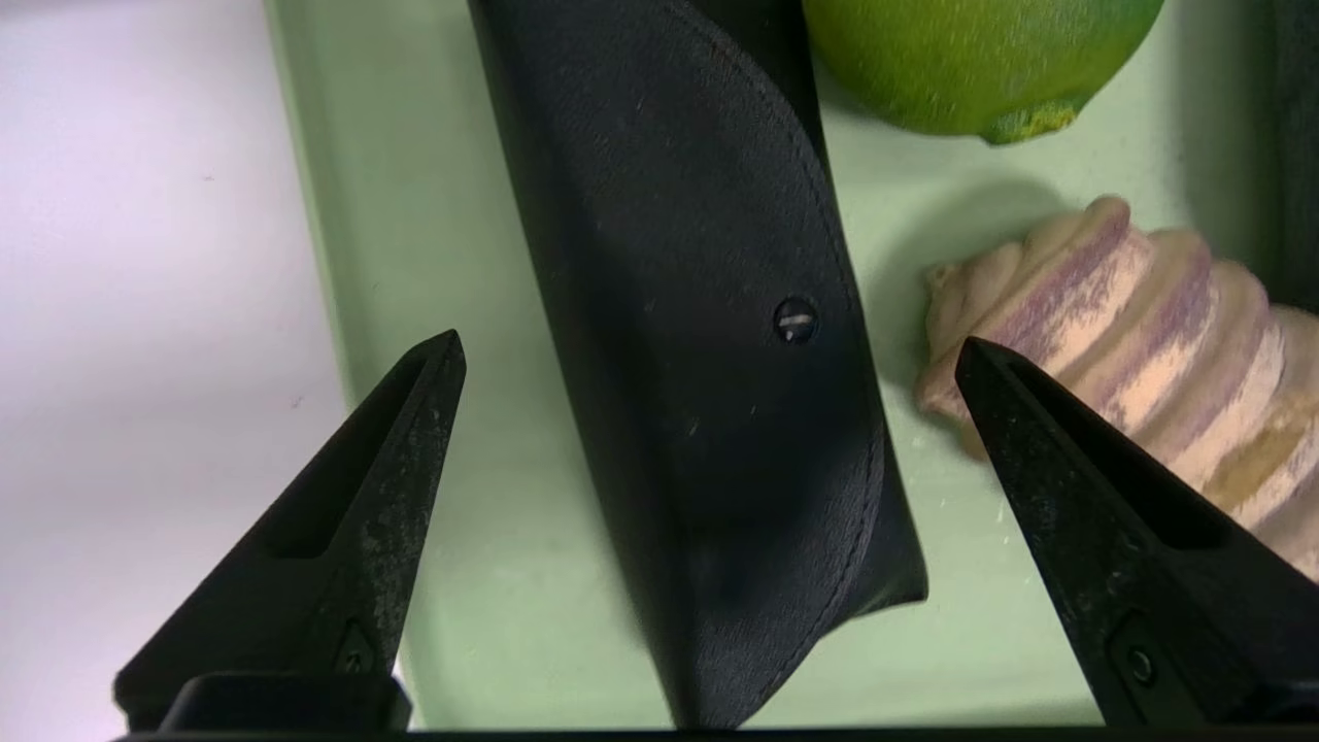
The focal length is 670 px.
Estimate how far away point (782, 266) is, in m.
0.136
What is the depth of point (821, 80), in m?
0.161
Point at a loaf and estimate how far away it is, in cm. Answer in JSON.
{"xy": [1134, 330], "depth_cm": 12.7}
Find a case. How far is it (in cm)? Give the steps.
Location: (702, 257)
Edge pixels: (563, 373), (861, 302)
Apparent span = √((861 − 563)² + (373 − 302)²) = 306 px
Actual span ≈ 6.6 cm
Distance from the camera = focal length × actual span ÷ apparent span = 670 × 6.6 ÷ 306 = 14.5 cm
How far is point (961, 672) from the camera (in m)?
0.183
